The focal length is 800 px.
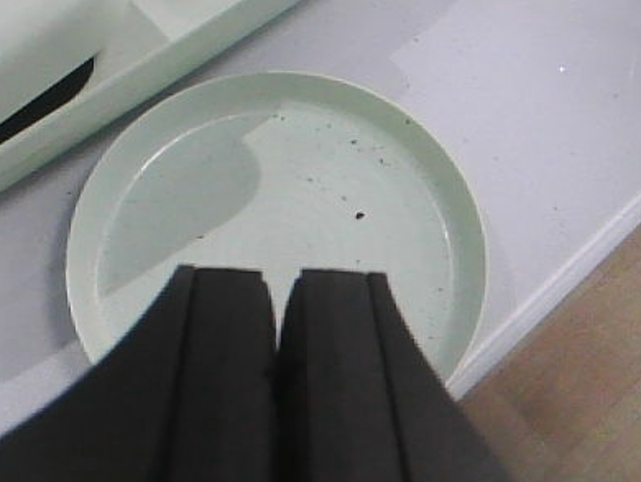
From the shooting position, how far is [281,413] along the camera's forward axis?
0.300 feet

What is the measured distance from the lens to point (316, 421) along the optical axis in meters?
0.081

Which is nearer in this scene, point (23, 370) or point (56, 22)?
point (56, 22)

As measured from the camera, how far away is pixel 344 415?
0.083 meters

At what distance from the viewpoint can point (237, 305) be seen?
0.341ft

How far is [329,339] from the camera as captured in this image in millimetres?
96

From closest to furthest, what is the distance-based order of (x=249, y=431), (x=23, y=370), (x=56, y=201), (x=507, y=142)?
(x=249, y=431), (x=23, y=370), (x=56, y=201), (x=507, y=142)

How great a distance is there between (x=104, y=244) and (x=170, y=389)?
0.296 metres

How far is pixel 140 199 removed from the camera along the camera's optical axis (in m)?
0.380

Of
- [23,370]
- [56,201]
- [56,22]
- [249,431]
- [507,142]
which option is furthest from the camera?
[507,142]

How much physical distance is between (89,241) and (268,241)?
0.081 metres

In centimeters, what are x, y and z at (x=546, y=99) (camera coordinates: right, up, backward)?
(11.8, 7.4, -42.3)

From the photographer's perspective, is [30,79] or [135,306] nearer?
[30,79]

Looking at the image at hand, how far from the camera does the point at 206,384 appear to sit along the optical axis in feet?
0.290

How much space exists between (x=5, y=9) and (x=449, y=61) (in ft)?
0.768

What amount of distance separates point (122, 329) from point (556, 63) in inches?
10.38

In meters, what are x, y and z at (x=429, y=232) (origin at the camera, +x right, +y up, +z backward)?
(0.051, 0.004, -0.382)

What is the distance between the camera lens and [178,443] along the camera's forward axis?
7.9 cm

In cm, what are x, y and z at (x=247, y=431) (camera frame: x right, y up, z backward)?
(-0.7, -1.8, -8.1)

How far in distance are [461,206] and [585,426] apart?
33.51 inches

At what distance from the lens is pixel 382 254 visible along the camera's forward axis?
1.236 feet

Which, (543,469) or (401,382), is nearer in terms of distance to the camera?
(401,382)

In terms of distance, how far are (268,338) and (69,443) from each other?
0.100 feet
